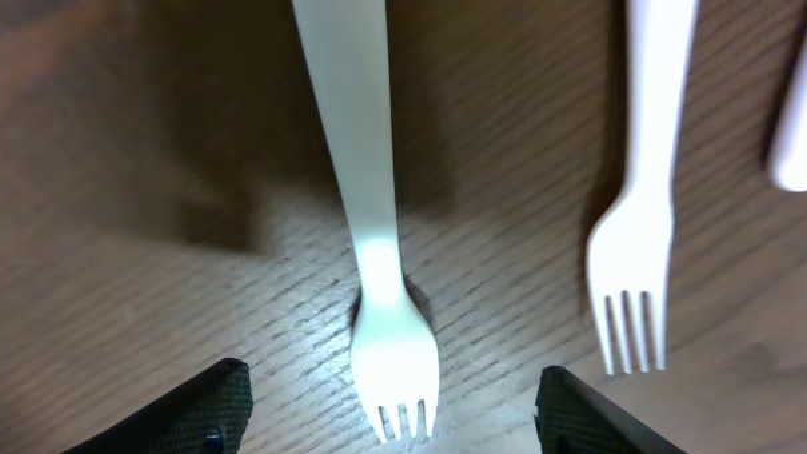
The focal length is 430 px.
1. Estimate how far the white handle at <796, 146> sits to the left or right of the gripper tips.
Right 4.6 inches.
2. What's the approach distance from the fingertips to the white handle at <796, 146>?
2.1 inches.
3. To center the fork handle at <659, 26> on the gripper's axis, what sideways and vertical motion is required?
Right 2.7 inches / up 3.0 inches.
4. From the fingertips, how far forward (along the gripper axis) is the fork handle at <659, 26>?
2.0 inches.
